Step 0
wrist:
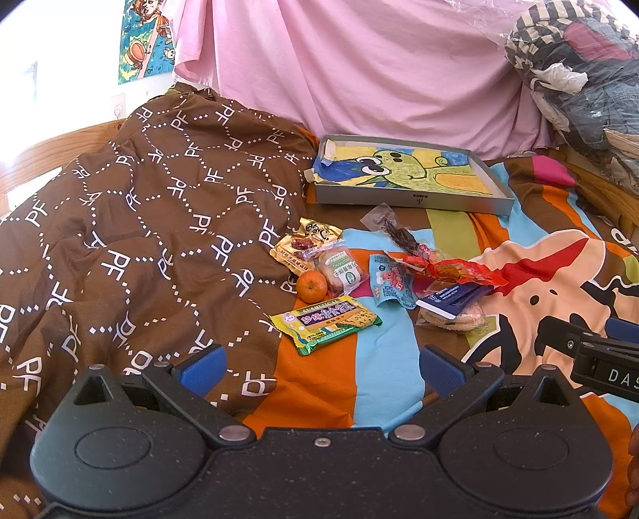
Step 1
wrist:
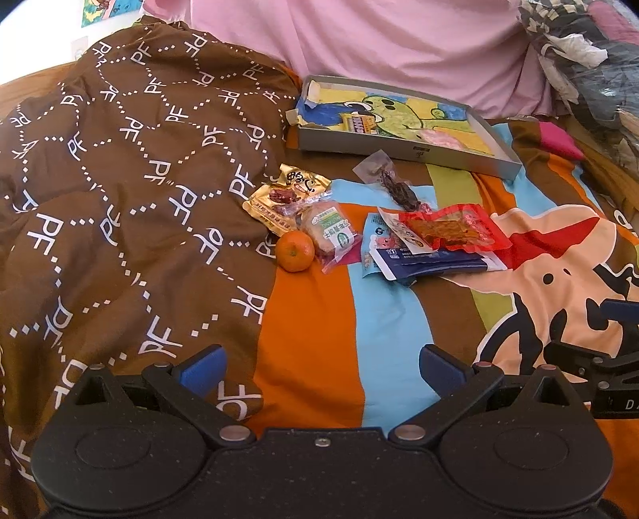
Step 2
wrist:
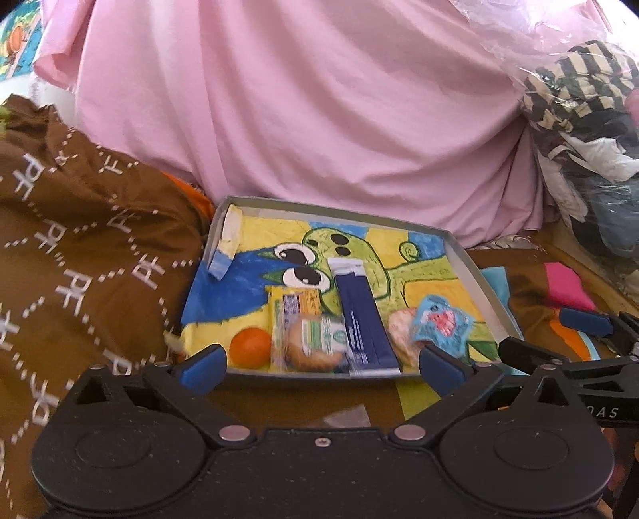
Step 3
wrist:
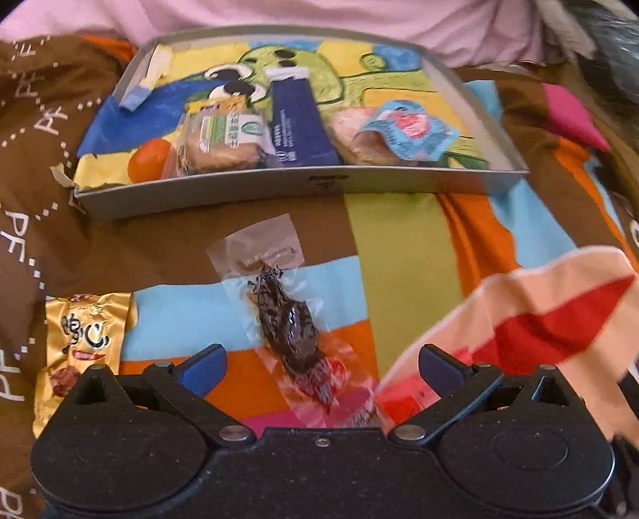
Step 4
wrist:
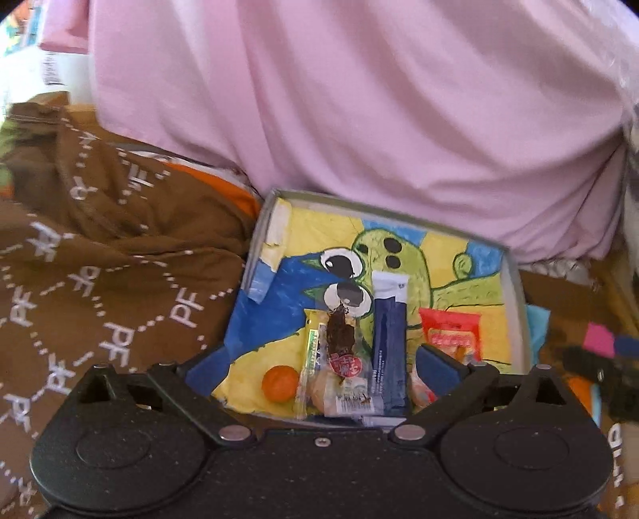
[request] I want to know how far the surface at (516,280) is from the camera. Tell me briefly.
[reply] I'd estimate 0.362 m.
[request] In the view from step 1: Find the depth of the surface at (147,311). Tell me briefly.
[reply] 0.167 m or so.
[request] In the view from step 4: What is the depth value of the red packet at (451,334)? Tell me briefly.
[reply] About 0.288 m.
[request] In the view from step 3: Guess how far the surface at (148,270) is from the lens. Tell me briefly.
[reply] I'd say 0.166 m.
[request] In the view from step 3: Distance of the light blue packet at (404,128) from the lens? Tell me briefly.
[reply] 0.190 m.
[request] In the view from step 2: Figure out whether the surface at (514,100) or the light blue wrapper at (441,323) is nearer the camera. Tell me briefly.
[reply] That would be the light blue wrapper at (441,323).
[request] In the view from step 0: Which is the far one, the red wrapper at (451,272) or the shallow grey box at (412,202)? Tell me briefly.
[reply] The shallow grey box sits farther back.
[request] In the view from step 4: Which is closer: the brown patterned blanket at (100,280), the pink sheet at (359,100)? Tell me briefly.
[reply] The brown patterned blanket is closest.
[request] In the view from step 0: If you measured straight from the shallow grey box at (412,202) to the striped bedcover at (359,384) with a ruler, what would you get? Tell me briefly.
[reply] The distance is about 0.318 m.
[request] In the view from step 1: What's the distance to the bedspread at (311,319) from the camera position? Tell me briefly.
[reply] 0.226 m, roughly.
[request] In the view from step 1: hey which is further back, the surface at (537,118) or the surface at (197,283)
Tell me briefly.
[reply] The surface at (537,118), I'd say.
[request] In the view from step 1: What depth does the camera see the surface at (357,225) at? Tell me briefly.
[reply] Estimated at 0.317 m.
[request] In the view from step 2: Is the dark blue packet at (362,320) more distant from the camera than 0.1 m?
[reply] Yes
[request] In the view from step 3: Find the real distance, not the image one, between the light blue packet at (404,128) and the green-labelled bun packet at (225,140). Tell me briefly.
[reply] approx 0.123 m
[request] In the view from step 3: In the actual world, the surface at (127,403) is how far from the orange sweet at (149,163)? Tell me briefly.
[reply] They're about 0.155 m apart.
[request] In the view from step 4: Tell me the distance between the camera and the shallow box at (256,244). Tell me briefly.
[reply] Roughly 0.313 m from the viewpoint.
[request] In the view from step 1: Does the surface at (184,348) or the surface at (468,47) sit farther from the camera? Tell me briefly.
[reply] The surface at (468,47) lies farther out.
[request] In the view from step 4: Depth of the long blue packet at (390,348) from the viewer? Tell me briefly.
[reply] Roughly 0.299 m from the viewpoint.
